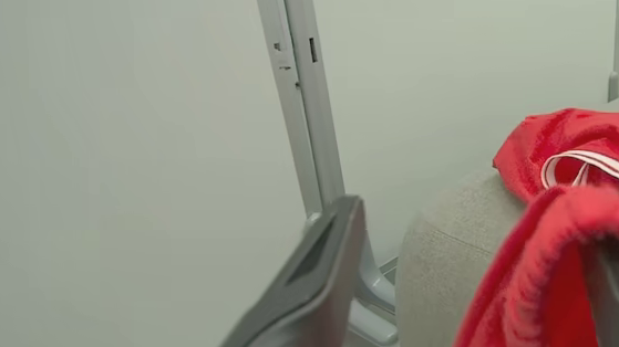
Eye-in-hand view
From the viewpoint of this photo, the surface at (x=474, y=21) is 981 millimeters away.
The 3D distance between the surface at (x=125, y=16) and the surface at (x=474, y=21) comes to 598 millimeters.
Of the surface at (x=441, y=269) and the surface at (x=125, y=16), the more remote from the camera is the surface at (x=125, y=16).
Measured from the camera, the farther of the surface at (x=544, y=107) and the surface at (x=181, y=67) is the surface at (x=544, y=107).
The camera is separated from the surface at (x=68, y=220) by 680 millimeters.
Measured in 3D, the distance from the surface at (x=544, y=107) to the surface at (x=181, y=67) is 820 millimeters.
As the crow flies, the surface at (x=246, y=136) to the surface at (x=68, y=220) is 230 millimeters.
